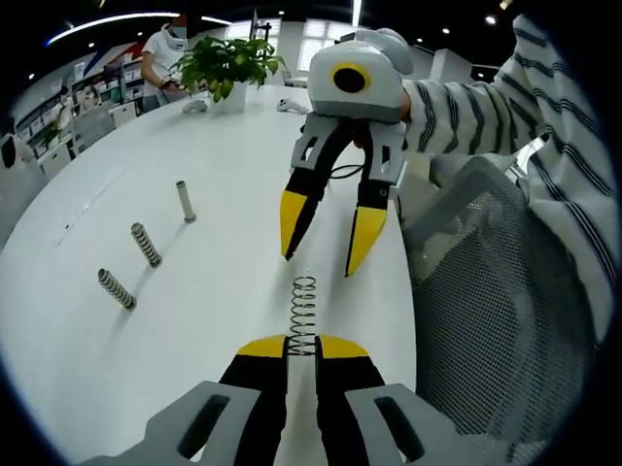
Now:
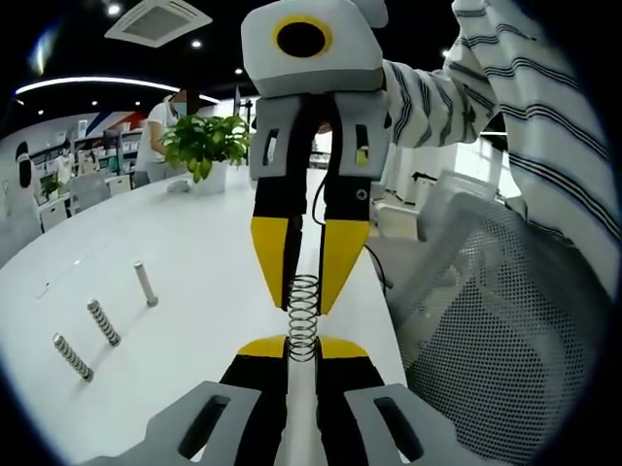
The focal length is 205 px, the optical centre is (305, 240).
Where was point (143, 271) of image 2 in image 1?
[184, 187]
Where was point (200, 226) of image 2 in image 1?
[225, 144]
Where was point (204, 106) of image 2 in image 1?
[213, 28]
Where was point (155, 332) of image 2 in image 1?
[197, 247]
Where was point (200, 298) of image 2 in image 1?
[238, 212]
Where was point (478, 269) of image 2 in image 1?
[481, 222]
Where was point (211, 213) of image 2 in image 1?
[234, 131]
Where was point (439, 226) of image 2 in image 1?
[453, 180]
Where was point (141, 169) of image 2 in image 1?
[148, 94]
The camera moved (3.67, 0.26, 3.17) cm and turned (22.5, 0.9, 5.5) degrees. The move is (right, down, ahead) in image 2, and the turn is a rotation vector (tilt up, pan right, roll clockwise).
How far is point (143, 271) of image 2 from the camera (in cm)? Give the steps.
Same point in image 1: (184, 187)
Lens distortion: too large to triangulate
Estimated depth ≈ 17.8 cm
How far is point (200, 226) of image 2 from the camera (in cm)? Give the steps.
Same point in image 1: (225, 144)
Lens distortion: too large to triangulate
Estimated depth ≈ 43.0 cm
